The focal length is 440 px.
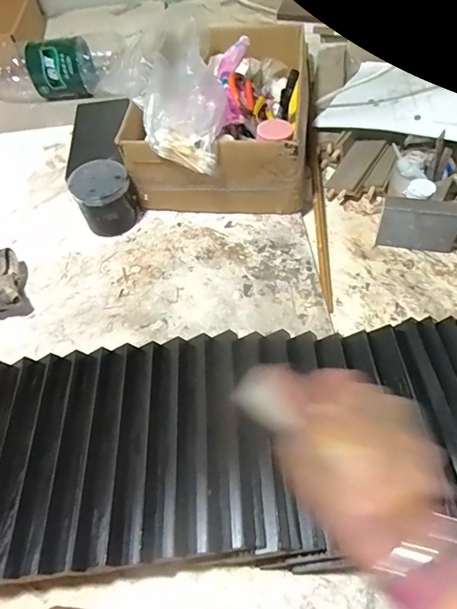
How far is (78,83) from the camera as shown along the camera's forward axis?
0.859m

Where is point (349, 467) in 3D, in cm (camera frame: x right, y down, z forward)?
(7.4, 9.9, 26.6)

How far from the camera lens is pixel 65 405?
0.439 m

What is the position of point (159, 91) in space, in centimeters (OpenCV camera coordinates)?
(-9.3, -28.8, 59.3)

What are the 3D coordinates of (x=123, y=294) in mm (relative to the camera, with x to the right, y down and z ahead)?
(-143, -14, 597)

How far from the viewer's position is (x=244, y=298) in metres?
0.578

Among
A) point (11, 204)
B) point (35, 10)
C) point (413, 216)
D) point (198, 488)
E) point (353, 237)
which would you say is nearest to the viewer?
point (198, 488)

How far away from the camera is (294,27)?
2.559ft

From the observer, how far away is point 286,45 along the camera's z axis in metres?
0.786

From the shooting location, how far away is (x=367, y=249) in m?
0.629

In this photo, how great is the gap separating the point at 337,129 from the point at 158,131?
0.319 m

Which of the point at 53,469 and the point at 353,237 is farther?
the point at 353,237

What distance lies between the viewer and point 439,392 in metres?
0.425

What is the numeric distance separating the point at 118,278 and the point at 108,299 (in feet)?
0.120

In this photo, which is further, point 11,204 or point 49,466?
point 11,204

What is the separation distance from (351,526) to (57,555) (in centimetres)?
24.6

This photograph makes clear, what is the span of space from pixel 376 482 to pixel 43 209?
0.667 metres

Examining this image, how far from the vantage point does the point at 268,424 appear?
12.78 inches

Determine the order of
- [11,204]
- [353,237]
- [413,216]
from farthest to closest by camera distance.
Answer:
[11,204], [353,237], [413,216]

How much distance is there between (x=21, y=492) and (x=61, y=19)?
4.013ft

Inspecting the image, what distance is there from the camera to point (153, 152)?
23.45 inches

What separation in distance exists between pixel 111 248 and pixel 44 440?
1.033 feet

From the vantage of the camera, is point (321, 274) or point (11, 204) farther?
point (11, 204)
